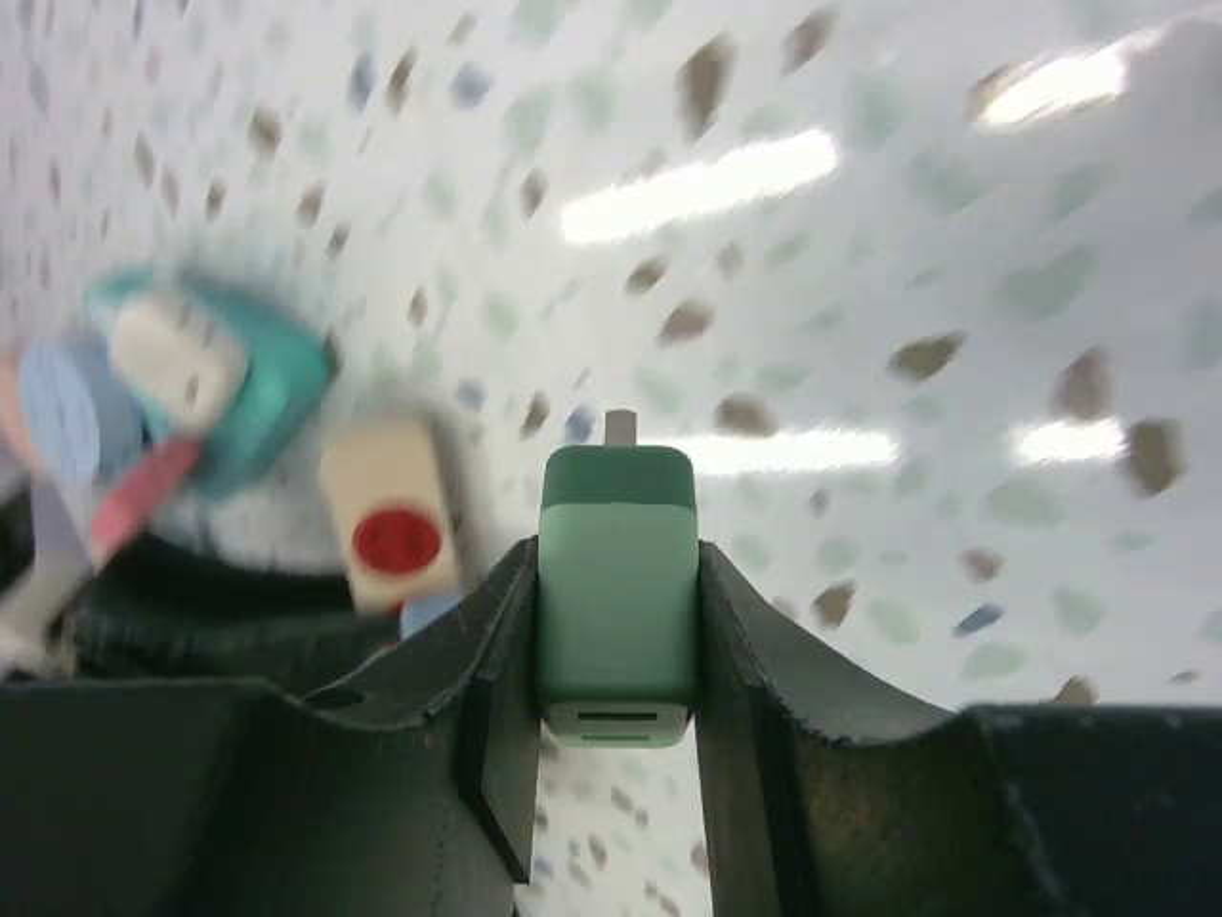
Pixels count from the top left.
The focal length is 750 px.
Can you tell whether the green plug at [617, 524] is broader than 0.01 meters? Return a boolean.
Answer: true
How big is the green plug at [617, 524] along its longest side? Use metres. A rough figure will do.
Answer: 0.06 meters
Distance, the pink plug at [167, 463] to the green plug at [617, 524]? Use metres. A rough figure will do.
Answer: 0.36 meters
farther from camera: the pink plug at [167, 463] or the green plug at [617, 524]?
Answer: the pink plug
